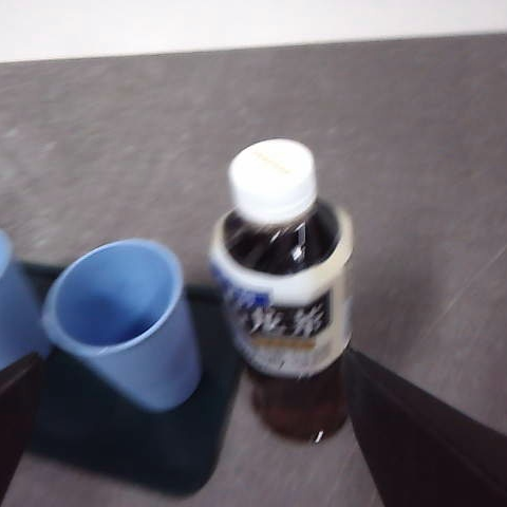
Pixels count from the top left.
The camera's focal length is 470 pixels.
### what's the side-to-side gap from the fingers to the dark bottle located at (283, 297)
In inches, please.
1.4in right

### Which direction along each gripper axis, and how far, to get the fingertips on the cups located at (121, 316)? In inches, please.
2.0in left, 3.7in down, 7.8in forward

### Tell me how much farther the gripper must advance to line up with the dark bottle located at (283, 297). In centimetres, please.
about 6.5cm

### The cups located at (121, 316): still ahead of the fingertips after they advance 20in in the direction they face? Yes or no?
no

